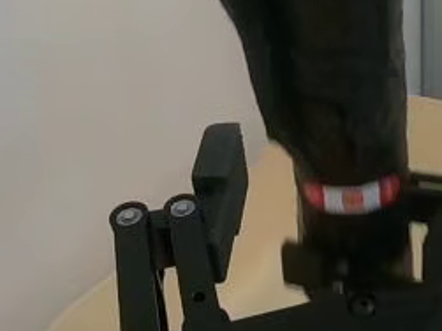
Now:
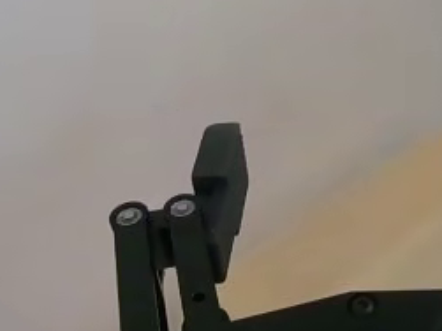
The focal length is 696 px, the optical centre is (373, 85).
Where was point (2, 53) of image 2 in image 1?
out of view
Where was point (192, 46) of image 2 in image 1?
[34, 21]
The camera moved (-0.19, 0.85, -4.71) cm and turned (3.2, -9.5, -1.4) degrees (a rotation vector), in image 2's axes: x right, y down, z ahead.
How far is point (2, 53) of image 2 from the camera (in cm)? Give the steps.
In image 1: out of view, so can't triangulate
Depth by eye ≈ 35.5 cm
